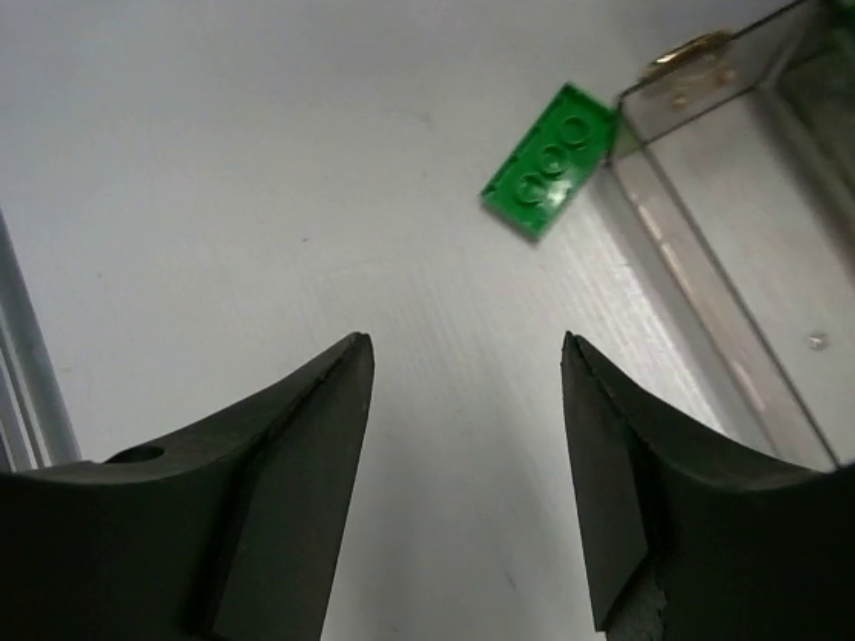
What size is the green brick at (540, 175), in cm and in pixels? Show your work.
Physical size ≈ 6.6 cm
Edge pixels: (506, 220), (598, 103)
Size in the image = sqrt((598 - 506)^2 + (220 - 103)^2) = 149 px
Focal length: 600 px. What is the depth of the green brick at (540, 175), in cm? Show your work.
Distance from the camera = focal length * physical size / size in the image = 600 * 6.6 / 149 = 26.6 cm
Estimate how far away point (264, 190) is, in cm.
28.2
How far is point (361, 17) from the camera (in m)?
0.291
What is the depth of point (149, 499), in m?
0.054
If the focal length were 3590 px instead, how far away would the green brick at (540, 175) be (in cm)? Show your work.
Distance from the camera = focal length * physical size / size in the image = 3590 * 6.6 / 149 = 159.0 cm
